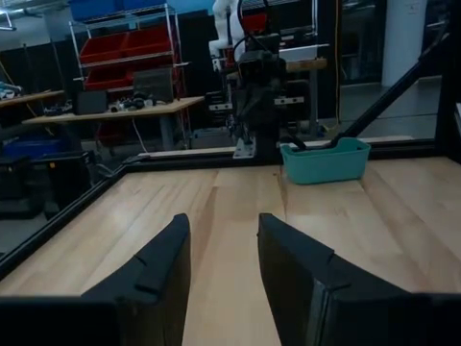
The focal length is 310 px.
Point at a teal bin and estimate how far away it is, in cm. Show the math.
Pixel: (336, 163)
Endpoints: (284, 165), (368, 156)
Span in pixels = √((368 − 284)² + (165 − 156)²) = 84 px
True span ≈ 15.2 cm
Depth = focal length × true span ÷ span in pixels = 310 × 15.2 ÷ 84 = 56.1 cm
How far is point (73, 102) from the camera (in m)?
3.090
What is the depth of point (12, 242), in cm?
237.2
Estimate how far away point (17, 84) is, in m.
4.293
